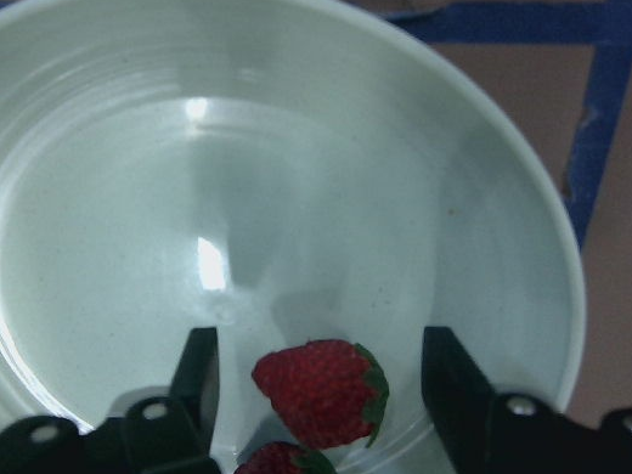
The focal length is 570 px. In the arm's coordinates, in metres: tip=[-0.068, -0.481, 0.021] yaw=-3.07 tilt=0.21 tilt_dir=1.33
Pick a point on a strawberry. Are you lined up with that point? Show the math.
Strawberry: at (326, 389)
Spot straight below the gripper: (322, 326)
Gap right in the image ≈ 0.001 m
Gap up in the image ≈ -0.012 m
Image right, in the arm's axes = (cos(yaw), sin(yaw)) = (cos(-3.07), sin(-3.07)) = (-0.997, -0.072)
Image up, in the arm's axes = (-sin(yaw), cos(yaw)) = (0.072, -0.997)
Move = gap right · image right + gap up · image up = 0.001 · (-0.997, -0.072) + (-0.012) · (0.072, -0.997) = (-0.002, 0.012) m
Target = tip + move = (-0.068, -0.481) + (-0.002, 0.012) = (-0.070, -0.469) m
Length of the move = √((-0.002)² + 0.012²) = 0.012 m
Lined up (within 0.02 m)? 0.012 < 0.02, so yes
